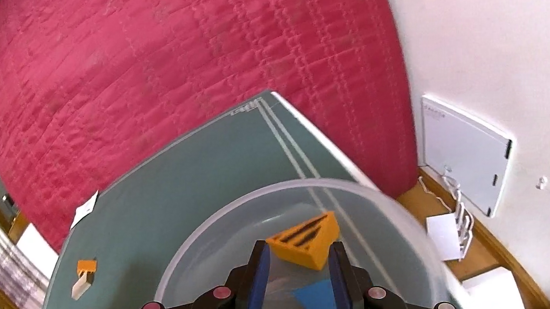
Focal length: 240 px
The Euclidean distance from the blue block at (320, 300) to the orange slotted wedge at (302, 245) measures 4.3 cm.
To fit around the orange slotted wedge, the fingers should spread 5.2 cm.
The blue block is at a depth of 14.5 cm.
